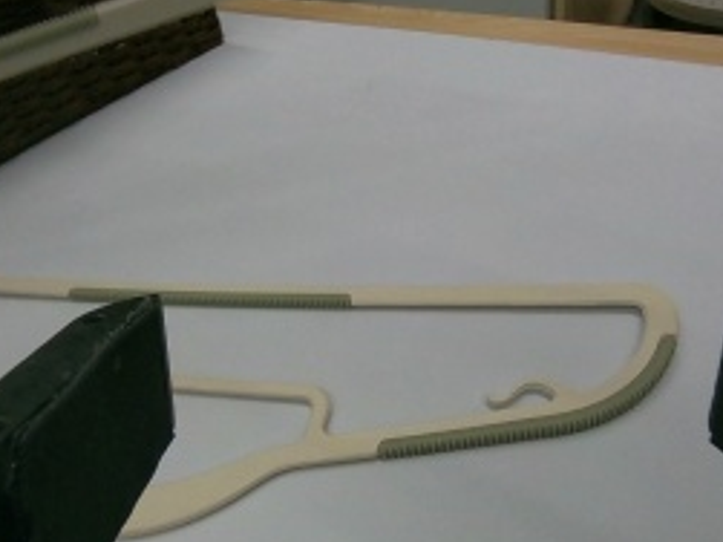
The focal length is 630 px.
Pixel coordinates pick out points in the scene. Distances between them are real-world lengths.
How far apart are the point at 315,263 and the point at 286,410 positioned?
0.087 m

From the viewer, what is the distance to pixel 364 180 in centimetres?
35.7

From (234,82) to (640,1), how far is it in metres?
1.769

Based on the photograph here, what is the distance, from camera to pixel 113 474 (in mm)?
82

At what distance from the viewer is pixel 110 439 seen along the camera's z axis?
0.267 feet

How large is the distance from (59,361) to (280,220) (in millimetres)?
264

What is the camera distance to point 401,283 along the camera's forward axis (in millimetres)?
286

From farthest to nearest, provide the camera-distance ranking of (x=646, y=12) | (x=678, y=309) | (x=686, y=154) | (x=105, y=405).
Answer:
1. (x=646, y=12)
2. (x=686, y=154)
3. (x=678, y=309)
4. (x=105, y=405)

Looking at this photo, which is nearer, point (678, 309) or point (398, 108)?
point (678, 309)

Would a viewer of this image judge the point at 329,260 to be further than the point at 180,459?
Yes

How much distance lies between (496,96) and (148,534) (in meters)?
0.322

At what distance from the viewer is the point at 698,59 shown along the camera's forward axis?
433mm

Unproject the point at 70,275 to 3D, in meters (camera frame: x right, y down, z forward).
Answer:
(-0.152, 0.002, 0.333)

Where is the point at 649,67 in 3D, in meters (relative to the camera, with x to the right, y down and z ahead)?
(0.187, -0.132, 0.400)

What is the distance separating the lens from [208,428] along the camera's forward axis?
242 mm

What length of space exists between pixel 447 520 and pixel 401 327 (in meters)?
0.089

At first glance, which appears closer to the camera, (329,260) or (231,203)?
(329,260)

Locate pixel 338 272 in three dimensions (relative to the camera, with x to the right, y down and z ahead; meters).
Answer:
(-0.011, 0.001, 0.299)

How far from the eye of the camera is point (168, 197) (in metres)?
0.377

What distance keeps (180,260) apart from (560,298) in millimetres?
190

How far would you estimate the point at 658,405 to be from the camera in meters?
0.214

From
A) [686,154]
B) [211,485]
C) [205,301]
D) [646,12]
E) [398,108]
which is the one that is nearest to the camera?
[211,485]

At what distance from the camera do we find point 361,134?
39.7cm
